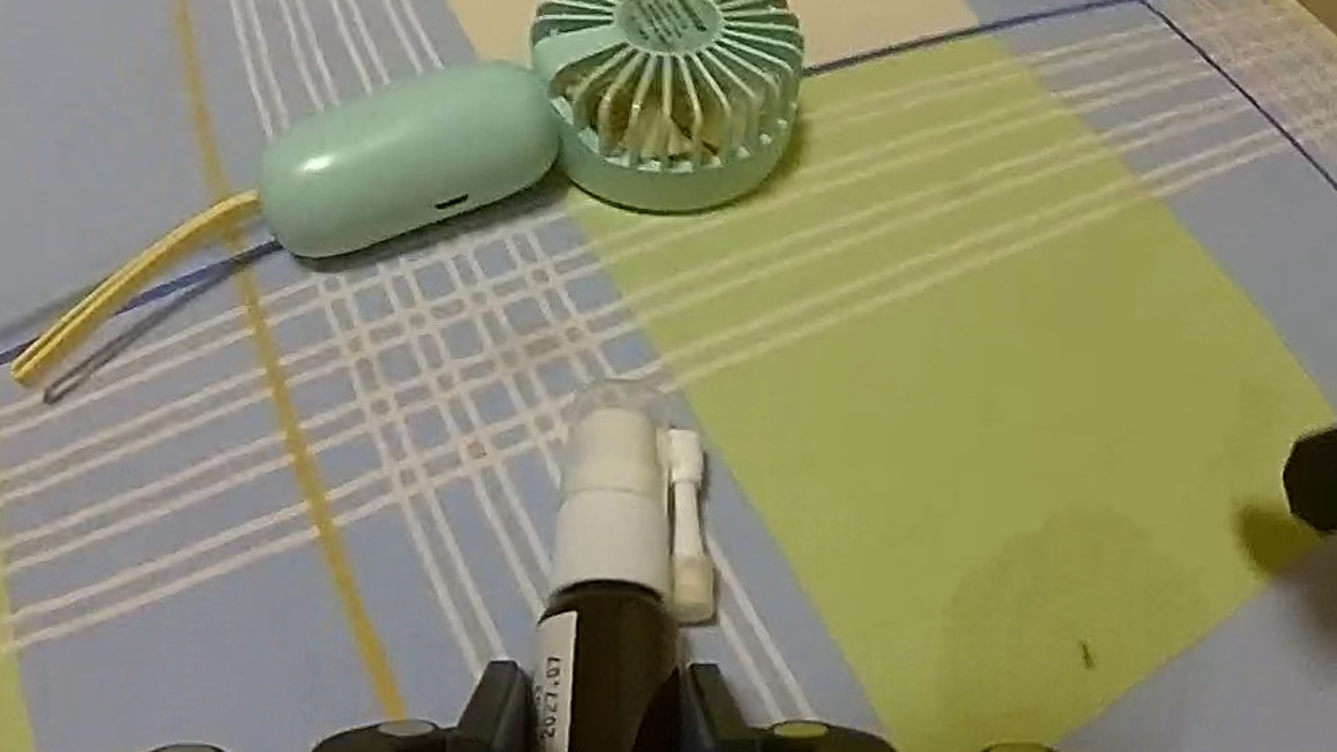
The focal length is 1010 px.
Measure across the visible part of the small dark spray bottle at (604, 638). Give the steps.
True span ≈ 2.2 cm
Endpoints: (538, 636), (678, 642)
Span in pixels = √((678 - 538)² + (642 - 636)²) = 140 px
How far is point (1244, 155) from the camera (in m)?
0.252
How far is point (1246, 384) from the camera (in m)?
0.210
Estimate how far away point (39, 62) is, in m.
0.263
